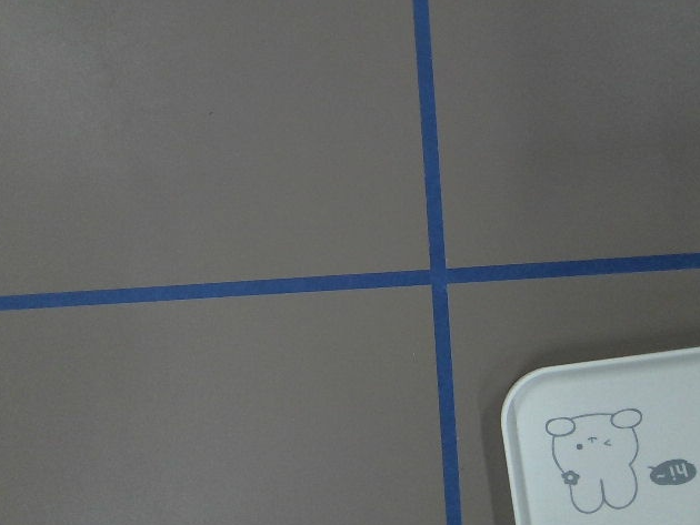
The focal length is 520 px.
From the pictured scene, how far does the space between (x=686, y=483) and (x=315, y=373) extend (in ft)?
0.802

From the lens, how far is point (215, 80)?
34.6 centimetres

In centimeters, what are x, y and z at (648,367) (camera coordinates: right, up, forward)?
(18.8, -6.7, 32.5)

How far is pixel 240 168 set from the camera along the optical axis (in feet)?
1.129

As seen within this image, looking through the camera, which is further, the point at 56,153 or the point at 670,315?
the point at 56,153

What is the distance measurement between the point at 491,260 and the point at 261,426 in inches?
7.34

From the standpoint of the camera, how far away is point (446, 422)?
334 mm

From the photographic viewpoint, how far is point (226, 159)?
1.131 feet

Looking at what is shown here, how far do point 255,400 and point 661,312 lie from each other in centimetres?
26.7

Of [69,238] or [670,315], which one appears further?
[69,238]

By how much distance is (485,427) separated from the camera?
333 millimetres

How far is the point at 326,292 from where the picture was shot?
0.340 meters

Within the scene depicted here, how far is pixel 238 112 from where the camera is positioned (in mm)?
345

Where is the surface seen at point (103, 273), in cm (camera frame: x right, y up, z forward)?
(-16.7, -0.8, 34.9)

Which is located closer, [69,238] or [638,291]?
[638,291]

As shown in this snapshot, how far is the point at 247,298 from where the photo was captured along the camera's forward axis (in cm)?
34.3

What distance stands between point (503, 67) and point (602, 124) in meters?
0.073

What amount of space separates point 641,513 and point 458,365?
14.7 cm

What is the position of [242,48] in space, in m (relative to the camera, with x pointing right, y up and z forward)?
(-0.071, 0.143, 0.345)

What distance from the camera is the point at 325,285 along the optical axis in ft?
1.115

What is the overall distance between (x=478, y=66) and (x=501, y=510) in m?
0.287
